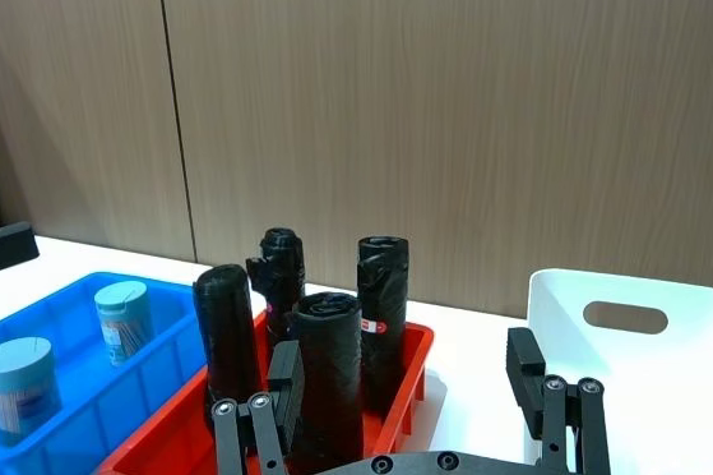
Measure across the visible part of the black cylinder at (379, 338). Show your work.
Real size ~ 16.2 cm
Opposite edges: (377, 411), (384, 236)
Size in pixels = sqrt((384 - 377)**2 + (411 - 236)**2) = 175 px
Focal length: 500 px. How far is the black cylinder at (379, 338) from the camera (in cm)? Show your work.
Distance from the camera = focal length * real size / size in pixels = 500 * 16.2 / 175 = 46.3 cm
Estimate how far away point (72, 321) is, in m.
0.54
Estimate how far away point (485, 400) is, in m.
0.49
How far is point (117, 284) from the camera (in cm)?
51.4
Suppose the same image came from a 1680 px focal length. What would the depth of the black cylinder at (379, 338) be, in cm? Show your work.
Distance from the camera = focal length * real size / size in pixels = 1680 * 16.2 / 175 = 155.5 cm
